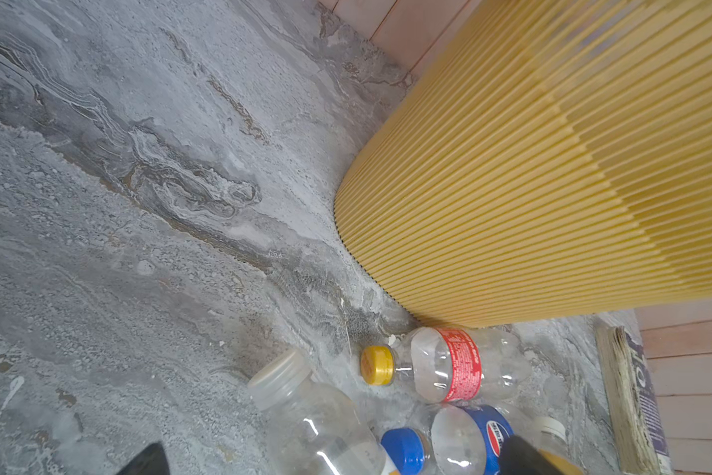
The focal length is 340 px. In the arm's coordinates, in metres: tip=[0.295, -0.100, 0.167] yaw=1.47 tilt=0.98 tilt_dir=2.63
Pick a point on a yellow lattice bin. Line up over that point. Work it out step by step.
Yellow lattice bin: pixel (591, 168)
Going straight down, the gripper lands at: (206, 440)
Offset right in the image ≈ 0.125 m
Offset up in the image ≈ 0.115 m
Image right, in the arm's axes = (cos(yaw), sin(yaw)) = (cos(1.47), sin(1.47)) = (0.101, 0.995)
Image up, in the arm's axes = (-sin(yaw), cos(yaw)) = (-0.995, 0.101)
Move = offset right · image right + offset up · image up = 0.125 · (0.101, 0.995) + 0.115 · (-0.995, 0.101) = (-0.102, 0.136) m
Target = tip + move = (0.295, -0.100) + (-0.102, 0.136) = (0.193, 0.036) m
Length of the move = √((-0.102)² + 0.136²) = 0.170 m
Lined up already (within 0.02 m)? 0.170 ≥ 0.02, so no
